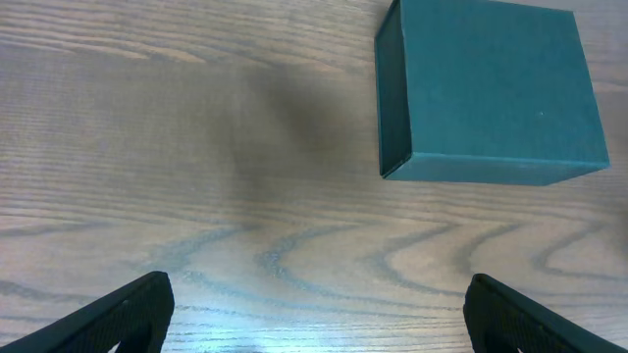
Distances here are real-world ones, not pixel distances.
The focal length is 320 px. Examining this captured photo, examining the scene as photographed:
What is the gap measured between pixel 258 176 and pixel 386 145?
140 mm

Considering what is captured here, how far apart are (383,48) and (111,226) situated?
1.121 ft

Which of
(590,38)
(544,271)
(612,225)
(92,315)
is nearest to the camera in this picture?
(92,315)

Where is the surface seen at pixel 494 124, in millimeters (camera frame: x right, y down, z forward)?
(165, -50, 295)

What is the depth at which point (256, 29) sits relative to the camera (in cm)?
37.6

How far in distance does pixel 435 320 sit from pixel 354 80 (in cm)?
27.8

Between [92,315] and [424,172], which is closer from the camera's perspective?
[92,315]

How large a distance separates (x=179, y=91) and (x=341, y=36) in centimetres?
20.3

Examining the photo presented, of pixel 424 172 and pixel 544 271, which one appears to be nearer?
pixel 424 172

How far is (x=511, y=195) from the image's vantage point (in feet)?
1.224

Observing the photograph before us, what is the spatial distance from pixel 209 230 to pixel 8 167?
19.8cm

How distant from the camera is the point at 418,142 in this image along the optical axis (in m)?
0.280

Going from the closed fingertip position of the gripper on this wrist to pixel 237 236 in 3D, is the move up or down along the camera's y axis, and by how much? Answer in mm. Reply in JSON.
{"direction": "down", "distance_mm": 25}

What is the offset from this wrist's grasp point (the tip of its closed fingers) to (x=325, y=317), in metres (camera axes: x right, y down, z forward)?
(0.010, 0.103, 0.214)

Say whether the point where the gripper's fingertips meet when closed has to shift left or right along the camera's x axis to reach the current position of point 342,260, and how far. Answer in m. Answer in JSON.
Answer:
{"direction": "right", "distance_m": 0.028}

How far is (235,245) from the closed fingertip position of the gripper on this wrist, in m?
0.234

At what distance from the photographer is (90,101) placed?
0.326 metres

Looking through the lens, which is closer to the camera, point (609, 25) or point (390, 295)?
point (390, 295)

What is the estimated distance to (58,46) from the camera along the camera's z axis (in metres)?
0.335

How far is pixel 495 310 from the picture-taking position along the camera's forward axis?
3.11 inches

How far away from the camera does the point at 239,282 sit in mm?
305

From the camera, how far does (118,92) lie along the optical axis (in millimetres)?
333

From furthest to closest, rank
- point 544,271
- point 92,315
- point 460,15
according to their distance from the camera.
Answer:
point 544,271, point 460,15, point 92,315

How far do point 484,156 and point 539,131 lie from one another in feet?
0.218

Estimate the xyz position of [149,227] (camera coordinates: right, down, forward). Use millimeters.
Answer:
(-161, 49, 305)

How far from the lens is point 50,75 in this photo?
1.070 feet

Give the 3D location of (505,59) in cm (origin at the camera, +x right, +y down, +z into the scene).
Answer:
(18.9, -11.8, 31.5)
